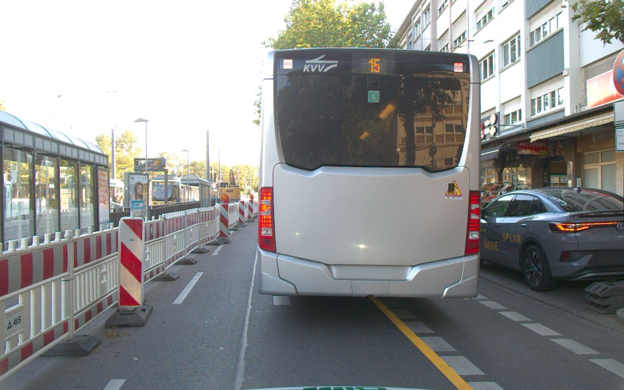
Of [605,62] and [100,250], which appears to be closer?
[100,250]

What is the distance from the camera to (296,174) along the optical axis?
5706 millimetres

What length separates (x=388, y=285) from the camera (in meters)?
5.72

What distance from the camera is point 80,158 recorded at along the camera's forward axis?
13370mm

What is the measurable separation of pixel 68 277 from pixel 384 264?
3.17m

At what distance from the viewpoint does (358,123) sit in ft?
18.7

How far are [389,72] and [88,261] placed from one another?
4.05 metres

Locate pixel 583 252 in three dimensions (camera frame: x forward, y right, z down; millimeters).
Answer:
(7777, 3942, 856)

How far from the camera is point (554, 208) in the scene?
8327 millimetres

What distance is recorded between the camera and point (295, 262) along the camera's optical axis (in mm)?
5704

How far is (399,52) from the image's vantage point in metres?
5.80

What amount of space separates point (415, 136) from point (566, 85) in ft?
52.1

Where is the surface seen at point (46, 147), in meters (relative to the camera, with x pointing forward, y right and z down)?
(11.21, -5.77, -0.90)

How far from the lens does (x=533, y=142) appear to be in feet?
65.6

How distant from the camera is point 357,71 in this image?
5752mm

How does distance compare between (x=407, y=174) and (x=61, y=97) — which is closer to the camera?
(x=407, y=174)

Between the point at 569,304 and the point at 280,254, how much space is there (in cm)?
445

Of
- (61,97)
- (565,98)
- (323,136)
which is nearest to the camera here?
(323,136)

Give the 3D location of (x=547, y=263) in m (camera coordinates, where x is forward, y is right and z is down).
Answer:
(8.22, 3.60, 1.07)

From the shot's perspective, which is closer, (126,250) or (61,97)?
(126,250)

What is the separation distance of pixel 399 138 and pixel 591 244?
3944 mm

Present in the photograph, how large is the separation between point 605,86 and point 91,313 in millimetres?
13685

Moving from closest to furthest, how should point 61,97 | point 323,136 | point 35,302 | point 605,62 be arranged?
1. point 35,302
2. point 323,136
3. point 605,62
4. point 61,97
